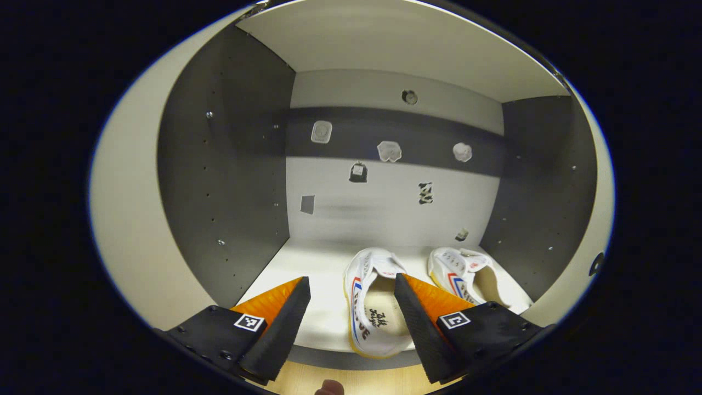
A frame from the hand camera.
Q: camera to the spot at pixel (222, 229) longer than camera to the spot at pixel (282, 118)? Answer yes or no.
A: no
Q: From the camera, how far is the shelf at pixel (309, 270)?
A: Roughly 293 mm from the viewpoint.
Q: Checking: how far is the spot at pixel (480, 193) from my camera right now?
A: Somewhere near 331 mm.
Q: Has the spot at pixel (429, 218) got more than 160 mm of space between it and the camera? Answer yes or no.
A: yes
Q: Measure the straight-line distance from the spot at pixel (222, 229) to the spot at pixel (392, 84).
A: Estimated: 409 mm.
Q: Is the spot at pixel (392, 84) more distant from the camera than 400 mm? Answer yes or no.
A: no
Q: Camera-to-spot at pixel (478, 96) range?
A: The camera is 258 mm from the spot at pixel (478, 96).
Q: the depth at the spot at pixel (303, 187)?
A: Maybe 369 mm.
